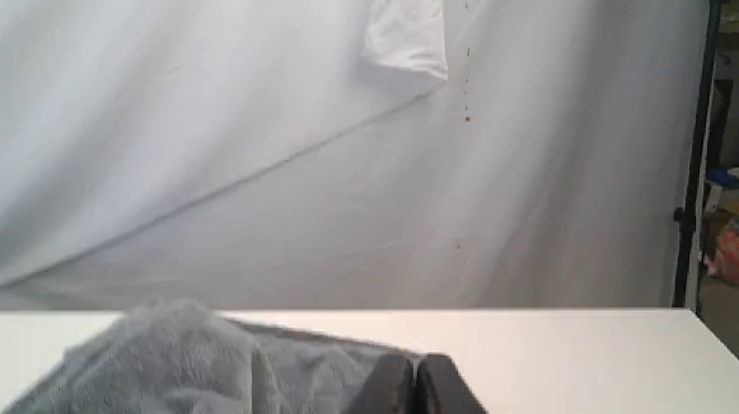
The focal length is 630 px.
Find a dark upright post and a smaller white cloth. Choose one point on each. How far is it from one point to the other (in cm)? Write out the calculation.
Dark upright post: at (697, 142), depth ≈ 120.3 cm
Smaller white cloth: at (408, 22), depth ≈ 107.7 cm
Offset across the image ≈ 58.0 cm
Depth offset = 120.3 − 107.7 = 12.6 cm
Total distance = √(offset across the image² + depth offset²) = √(58.0² + 12.6²) = 59.4 cm
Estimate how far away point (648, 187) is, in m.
1.247
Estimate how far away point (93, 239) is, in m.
1.205
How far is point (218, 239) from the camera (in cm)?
122.6
